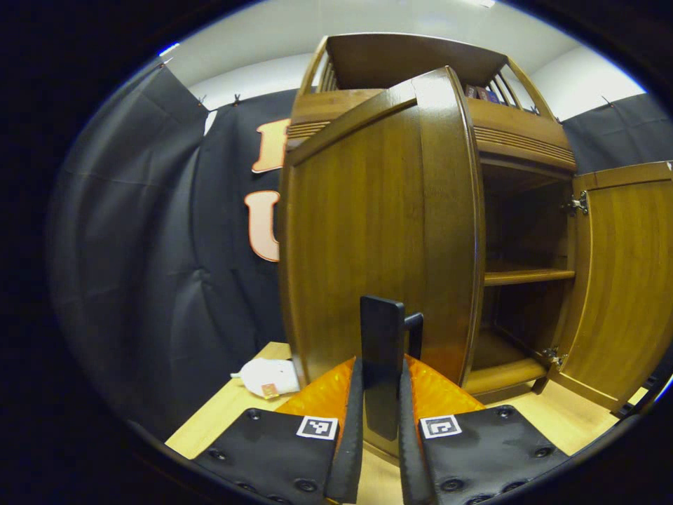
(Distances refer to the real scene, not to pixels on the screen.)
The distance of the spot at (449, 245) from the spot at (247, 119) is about 119 cm.
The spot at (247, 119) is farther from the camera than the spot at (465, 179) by 76 cm.
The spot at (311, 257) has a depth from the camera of 29 cm.
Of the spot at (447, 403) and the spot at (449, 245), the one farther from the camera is the spot at (449, 245).
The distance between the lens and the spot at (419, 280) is 15 cm.
